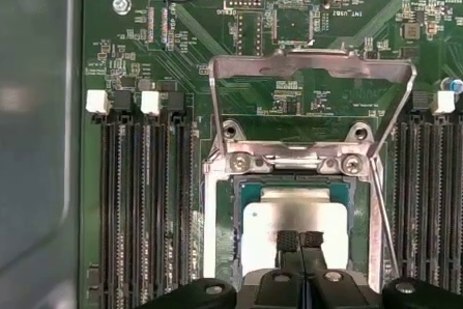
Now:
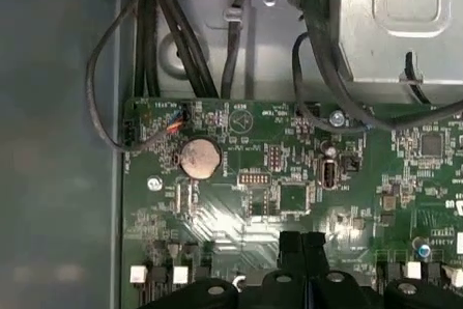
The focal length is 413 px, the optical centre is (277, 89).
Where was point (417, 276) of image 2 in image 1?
[450, 108]
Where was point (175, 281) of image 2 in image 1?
[144, 111]
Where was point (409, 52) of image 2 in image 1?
out of view
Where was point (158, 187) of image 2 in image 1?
[127, 9]
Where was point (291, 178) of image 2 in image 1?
[290, 1]
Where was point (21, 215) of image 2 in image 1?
out of view
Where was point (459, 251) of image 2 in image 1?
out of view
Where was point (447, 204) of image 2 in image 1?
out of view
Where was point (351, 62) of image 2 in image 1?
out of view
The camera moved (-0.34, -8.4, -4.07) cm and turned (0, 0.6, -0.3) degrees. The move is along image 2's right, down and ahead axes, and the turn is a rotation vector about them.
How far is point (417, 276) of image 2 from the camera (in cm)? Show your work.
Same point in image 1: (450, 108)
Lens distortion: small
Corrected for the turn = (450, 108) rotated by (0, -0.6, 0.3) degrees = (445, 109)
Shift in y = 109 − 276 = -167 px
Pixels from centre = 109 − 89 = 20 px
Depth = (focal length × move down − pixels from centre × move ahead) ÷ shift = (413 × (-8.4) − 20 × (-4.07)) ÷ (-167) = (-3469.2 − (-81.4)) ÷ (-167) = -3387.8 ÷ (-167) = 20.3 cm
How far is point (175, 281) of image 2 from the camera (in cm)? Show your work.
Same point in image 1: (144, 111)
Lens distortion: small
Corrected for the turn = (144, 111) rotated by (0, -0.6, 0.3) degrees = (139, 110)
Shift in y = 110 − 281 = -171 px
Pixels from centre = 110 − 89 = 21 px
Depth = (focal length × move down − pixels from centre × move ahead) ÷ shift = (413 × (-8.4) − 21 × (-4.07)) ÷ (-171) = (-3469.2 − (-85.47)) ÷ (-171) = -3383.73 ÷ (-171) = 19.8 cm
